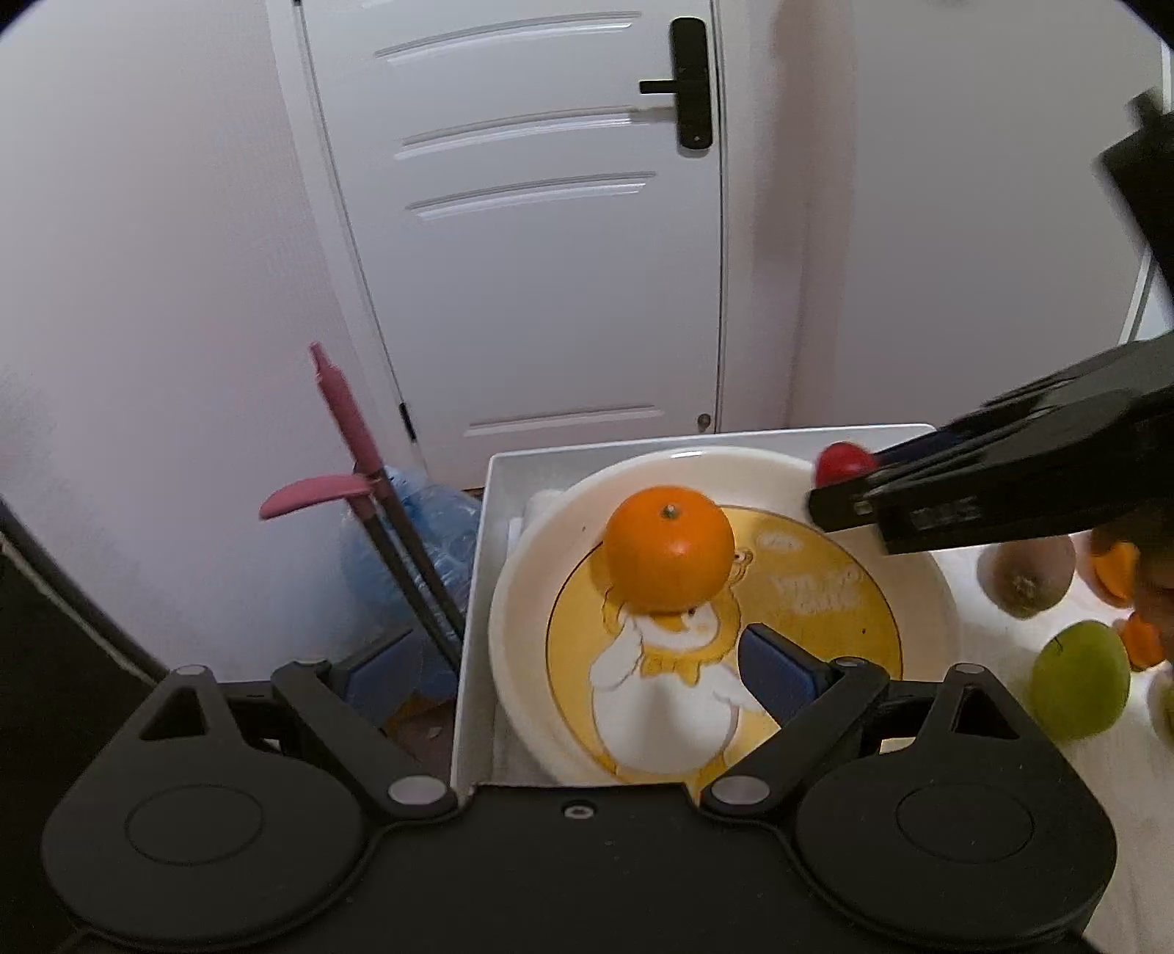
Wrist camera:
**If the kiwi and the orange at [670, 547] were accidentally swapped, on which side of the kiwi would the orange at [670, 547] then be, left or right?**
right

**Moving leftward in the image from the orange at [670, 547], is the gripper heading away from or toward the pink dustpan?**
toward

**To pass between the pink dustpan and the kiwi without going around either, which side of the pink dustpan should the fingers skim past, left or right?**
right

